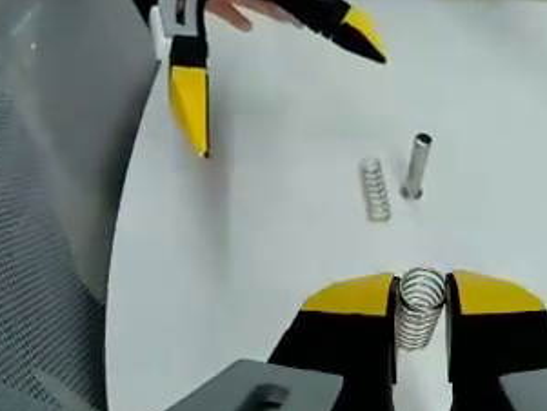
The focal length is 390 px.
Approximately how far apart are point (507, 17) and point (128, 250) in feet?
1.913

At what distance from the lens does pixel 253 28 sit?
45.8 centimetres

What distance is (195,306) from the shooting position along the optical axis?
0.802ft

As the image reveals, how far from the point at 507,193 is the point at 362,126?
0.459ft

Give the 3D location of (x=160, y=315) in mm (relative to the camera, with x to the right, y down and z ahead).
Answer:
(-78, 74, 242)

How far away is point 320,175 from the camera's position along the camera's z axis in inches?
11.85

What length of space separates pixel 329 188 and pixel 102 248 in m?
0.196

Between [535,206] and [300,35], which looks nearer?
[535,206]

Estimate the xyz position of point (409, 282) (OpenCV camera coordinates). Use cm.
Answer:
(4.4, 2.7, 12.4)

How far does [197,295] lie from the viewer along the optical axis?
9.82 inches

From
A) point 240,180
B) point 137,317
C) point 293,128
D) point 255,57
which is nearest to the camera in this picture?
point 137,317

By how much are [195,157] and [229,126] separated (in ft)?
0.151

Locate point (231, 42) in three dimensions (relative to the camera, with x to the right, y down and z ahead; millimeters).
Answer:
(-59, -189, 438)

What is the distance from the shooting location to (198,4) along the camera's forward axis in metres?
0.216

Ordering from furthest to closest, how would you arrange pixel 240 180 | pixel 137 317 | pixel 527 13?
pixel 527 13, pixel 240 180, pixel 137 317

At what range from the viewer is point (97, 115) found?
33.5 cm

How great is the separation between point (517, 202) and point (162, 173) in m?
0.288

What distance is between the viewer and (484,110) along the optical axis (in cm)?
32.8

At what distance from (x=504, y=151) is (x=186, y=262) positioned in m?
0.277

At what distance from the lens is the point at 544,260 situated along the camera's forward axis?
0.224m

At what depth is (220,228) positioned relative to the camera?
0.280 metres

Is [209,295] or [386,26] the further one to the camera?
[386,26]

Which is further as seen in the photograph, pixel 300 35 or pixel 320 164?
pixel 300 35
